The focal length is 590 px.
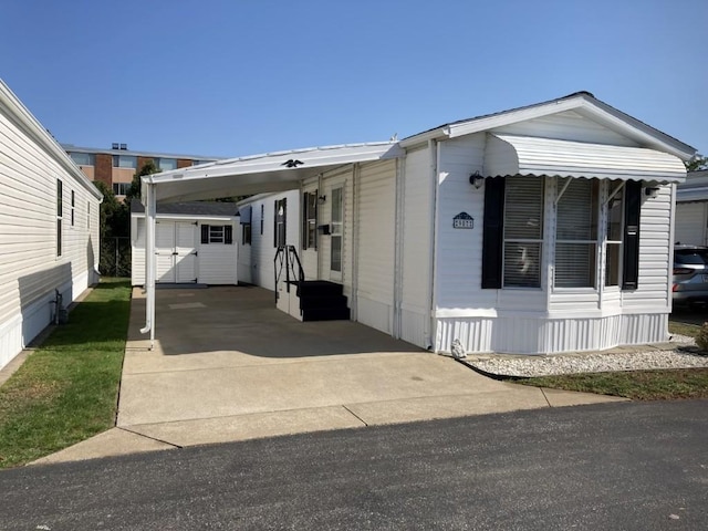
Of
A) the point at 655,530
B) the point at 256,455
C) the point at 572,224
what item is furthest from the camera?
the point at 572,224

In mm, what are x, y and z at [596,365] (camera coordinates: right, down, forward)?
(3198, 1319, 7723)

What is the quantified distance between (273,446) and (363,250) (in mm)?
6300

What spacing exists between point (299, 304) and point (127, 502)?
778 cm

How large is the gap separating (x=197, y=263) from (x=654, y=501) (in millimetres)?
17326

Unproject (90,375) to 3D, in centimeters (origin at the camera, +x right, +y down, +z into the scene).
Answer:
(-302, 126, 671)

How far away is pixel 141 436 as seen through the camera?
4.86 m

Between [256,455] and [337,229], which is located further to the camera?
[337,229]

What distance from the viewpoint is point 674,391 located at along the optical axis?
6516 mm

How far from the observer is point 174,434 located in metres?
4.93

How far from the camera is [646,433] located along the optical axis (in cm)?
510

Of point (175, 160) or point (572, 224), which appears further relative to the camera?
point (175, 160)

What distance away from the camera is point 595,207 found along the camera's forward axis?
848 centimetres

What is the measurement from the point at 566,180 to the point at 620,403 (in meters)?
3.44

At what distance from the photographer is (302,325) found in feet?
34.8

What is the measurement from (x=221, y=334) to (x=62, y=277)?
4885 millimetres

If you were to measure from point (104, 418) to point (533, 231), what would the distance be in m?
5.99

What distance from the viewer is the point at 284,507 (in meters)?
3.54

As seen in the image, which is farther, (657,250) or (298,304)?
(298,304)

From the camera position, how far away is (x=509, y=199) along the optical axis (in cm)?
832

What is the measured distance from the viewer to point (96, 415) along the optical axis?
5312 millimetres

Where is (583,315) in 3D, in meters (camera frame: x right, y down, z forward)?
(3.29, 0.72, 8.41)

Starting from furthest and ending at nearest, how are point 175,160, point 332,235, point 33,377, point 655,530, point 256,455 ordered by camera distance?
point 175,160
point 332,235
point 33,377
point 256,455
point 655,530
